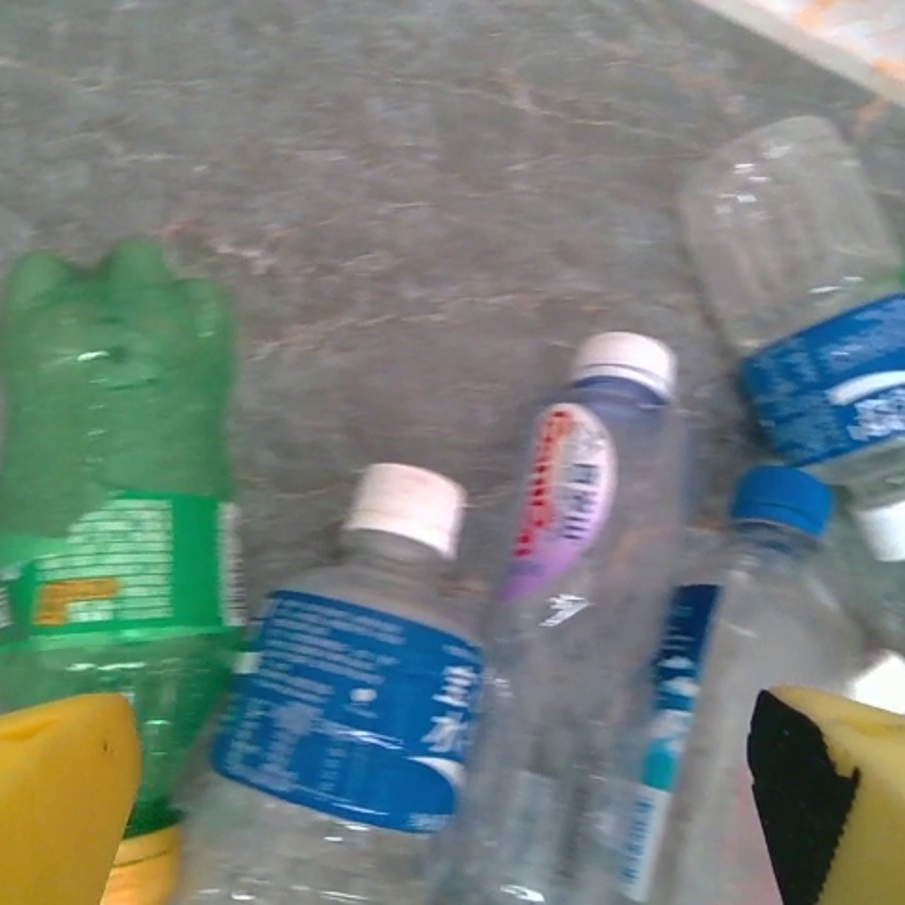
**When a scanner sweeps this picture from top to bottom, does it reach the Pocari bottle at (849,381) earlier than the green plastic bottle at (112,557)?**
Yes

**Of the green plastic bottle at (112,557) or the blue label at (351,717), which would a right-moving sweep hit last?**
The blue label

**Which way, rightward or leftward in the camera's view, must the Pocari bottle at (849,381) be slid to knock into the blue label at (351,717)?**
Leftward

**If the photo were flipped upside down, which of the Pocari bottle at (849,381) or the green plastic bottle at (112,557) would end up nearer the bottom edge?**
The Pocari bottle

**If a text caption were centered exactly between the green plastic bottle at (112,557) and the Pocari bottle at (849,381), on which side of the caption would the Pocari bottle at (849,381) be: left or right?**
Right

